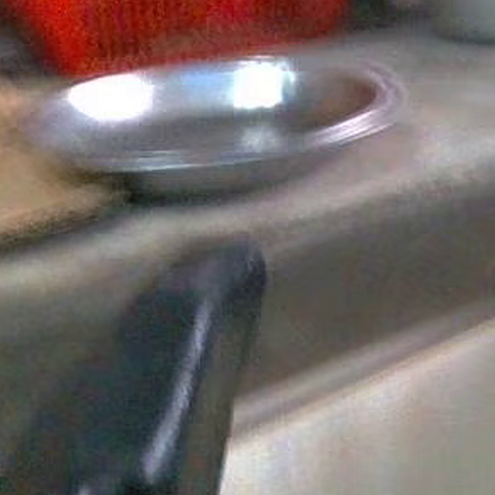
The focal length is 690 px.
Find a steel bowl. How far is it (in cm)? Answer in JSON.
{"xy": [246, 122], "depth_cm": 38.4}
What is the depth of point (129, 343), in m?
0.070
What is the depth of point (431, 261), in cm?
32.1
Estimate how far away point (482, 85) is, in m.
0.471
